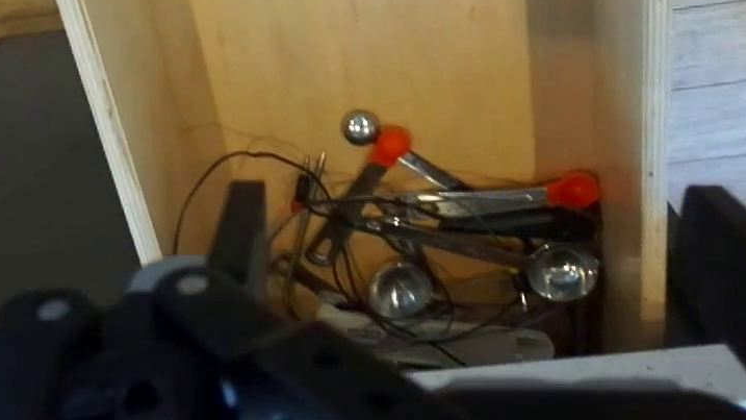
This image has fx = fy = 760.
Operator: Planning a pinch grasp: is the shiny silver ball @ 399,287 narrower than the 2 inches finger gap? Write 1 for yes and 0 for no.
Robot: 1
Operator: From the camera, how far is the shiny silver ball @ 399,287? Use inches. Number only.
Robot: 18.5
